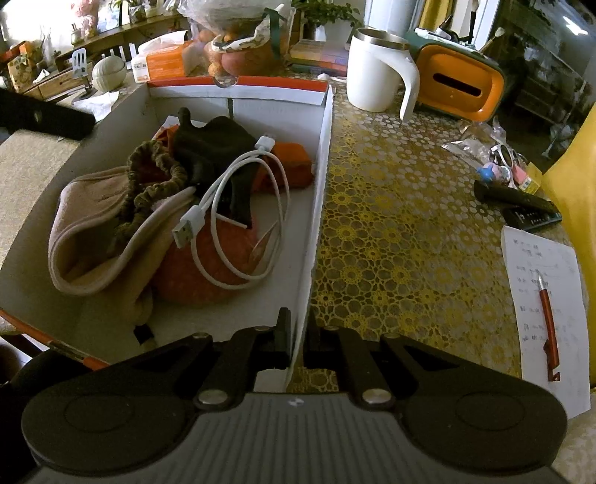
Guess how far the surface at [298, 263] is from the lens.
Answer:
Somewhere near 22 centimeters.
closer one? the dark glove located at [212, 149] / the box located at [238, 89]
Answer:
That's the dark glove.
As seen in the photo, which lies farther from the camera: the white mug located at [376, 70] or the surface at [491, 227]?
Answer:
The white mug located at [376, 70] is farther.
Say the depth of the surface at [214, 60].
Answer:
Approximately 44 centimeters.
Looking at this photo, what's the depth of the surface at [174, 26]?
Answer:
It's 122 centimeters away.
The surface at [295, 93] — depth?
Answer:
It's roughly 24 centimeters from the lens.
